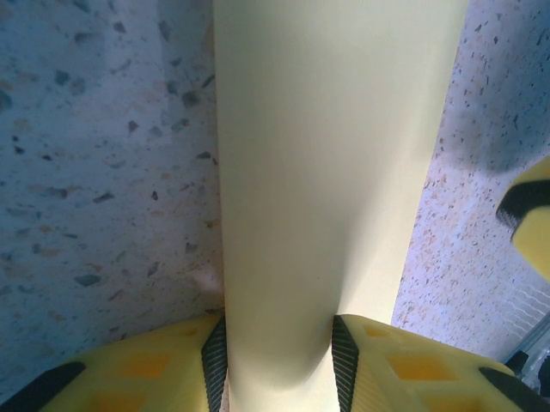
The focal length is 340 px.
How far away from the viewer does the paper at (x=335, y=154) sit?

8.7 cm.

I'd like the distance from the camera to pixel (x=395, y=297).

14.9 cm.

depth of pixel (x=367, y=33)

7.8 cm.

Need depth of pixel (x=360, y=225) from the camera.

10.5 cm.

need distance the paper at (x=335, y=154) to pixel (x=118, y=228)

5.4 cm.

Checking: how far is pixel (x=436, y=393) from my camera right now?

5.5 cm.

